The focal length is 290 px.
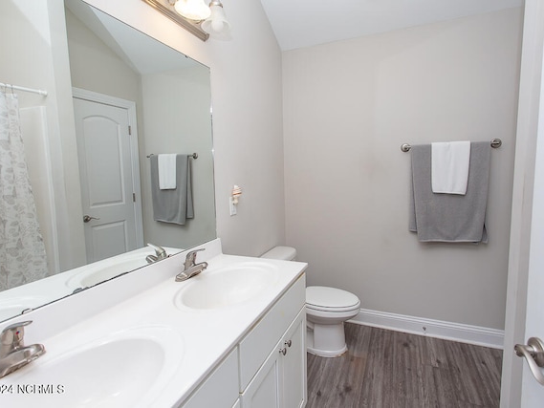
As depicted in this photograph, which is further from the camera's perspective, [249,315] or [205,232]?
[205,232]

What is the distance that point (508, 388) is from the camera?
48.2 inches

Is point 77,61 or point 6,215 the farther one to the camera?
point 77,61

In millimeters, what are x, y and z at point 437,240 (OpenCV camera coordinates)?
(1244, 272, 2100)

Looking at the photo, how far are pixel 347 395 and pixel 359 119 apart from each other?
191cm

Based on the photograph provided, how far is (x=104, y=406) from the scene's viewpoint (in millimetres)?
745

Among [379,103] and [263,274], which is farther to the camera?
[379,103]

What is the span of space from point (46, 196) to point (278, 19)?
2047mm

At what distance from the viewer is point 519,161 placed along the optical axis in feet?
3.69

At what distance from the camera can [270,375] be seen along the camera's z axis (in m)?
1.12

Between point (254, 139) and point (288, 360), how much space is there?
55.6 inches

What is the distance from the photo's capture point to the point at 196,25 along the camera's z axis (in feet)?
4.86

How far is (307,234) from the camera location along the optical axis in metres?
2.56

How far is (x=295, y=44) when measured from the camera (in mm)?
2384

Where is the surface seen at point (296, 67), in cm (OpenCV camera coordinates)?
(22, -116, 243)

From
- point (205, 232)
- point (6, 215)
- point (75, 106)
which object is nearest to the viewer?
point (6, 215)

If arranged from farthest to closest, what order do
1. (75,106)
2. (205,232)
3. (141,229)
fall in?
(205,232) → (141,229) → (75,106)

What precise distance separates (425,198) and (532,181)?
1.04 m

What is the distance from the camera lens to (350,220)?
238 cm

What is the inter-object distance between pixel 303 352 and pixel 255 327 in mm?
690

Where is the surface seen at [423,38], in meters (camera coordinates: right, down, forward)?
(1.10, -1.20, 2.03)

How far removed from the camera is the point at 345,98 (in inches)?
90.1

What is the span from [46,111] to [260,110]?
143cm
